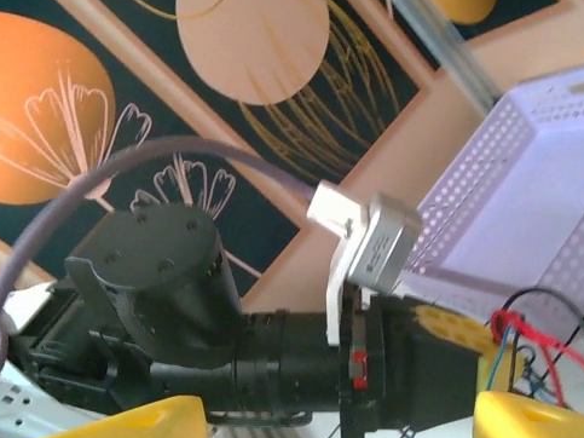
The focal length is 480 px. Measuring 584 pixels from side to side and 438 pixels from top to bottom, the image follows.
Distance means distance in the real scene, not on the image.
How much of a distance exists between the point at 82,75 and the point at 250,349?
612 millimetres

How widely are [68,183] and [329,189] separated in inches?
22.94

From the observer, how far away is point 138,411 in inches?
3.29

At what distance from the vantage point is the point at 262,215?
2.684ft

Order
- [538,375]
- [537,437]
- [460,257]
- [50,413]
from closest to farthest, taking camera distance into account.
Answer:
1. [537,437]
2. [538,375]
3. [50,413]
4. [460,257]

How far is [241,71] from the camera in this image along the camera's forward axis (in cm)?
79.2

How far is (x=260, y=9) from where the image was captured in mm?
795

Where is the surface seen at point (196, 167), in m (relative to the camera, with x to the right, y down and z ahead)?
(-0.151, -0.081, 0.780)

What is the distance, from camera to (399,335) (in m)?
0.238

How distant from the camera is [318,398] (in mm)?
246

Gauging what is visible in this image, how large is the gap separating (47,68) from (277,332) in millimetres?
623

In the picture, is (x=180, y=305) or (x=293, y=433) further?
(x=293, y=433)

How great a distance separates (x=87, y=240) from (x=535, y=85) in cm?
61.0

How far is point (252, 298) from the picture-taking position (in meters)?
0.818

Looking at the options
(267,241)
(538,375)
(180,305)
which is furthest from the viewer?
(267,241)

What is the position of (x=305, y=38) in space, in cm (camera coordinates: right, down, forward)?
(2.3, -30.5, 82.1)

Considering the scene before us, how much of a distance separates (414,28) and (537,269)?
55.7 centimetres

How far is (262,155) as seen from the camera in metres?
0.826

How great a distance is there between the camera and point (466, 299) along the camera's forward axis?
17.88 inches

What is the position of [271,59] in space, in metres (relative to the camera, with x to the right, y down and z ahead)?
(-0.033, -0.262, 0.805)

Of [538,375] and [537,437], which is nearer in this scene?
[537,437]

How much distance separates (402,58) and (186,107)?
39.9 cm

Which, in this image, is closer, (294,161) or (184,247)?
(184,247)
